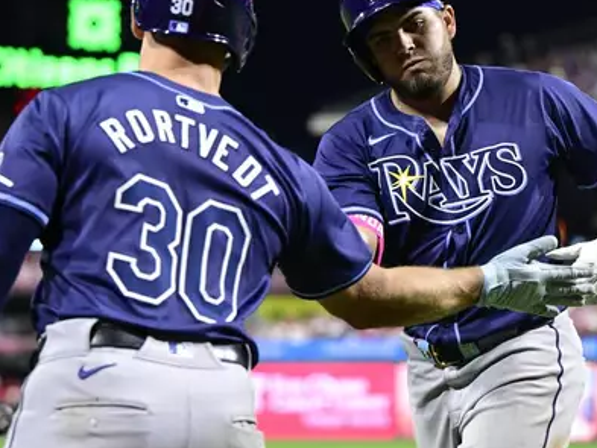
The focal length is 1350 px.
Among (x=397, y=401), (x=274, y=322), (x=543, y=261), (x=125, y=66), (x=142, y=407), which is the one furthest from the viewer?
(x=274, y=322)

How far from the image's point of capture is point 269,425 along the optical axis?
1927 centimetres

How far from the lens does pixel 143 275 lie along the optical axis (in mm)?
2489

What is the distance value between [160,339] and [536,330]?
1890 mm

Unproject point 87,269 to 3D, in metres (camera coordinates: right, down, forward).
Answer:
(-0.39, 0.08, 2.51)

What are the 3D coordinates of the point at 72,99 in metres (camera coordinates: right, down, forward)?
(-0.43, -0.24, 2.55)

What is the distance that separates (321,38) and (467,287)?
1458 inches

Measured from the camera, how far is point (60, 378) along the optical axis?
2.44 meters

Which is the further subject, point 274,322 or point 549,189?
point 274,322

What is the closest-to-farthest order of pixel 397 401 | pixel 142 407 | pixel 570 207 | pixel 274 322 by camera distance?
pixel 142 407, pixel 397 401, pixel 274 322, pixel 570 207

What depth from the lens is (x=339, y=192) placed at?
418 centimetres

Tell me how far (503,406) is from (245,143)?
5.37 ft

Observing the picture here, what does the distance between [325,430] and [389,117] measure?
50.0ft

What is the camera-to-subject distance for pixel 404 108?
433cm

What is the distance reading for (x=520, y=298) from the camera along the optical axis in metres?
3.30

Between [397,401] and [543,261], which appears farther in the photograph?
[397,401]

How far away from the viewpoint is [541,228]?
419cm

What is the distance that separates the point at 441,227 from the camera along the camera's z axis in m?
4.17

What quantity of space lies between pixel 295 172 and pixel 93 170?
17.8 inches

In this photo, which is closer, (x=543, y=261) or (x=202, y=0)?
(x=202, y=0)

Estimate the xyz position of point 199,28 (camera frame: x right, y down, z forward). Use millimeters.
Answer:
(-198, -393, 2699)

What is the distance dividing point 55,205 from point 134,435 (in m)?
0.47

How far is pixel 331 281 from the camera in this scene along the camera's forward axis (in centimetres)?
289
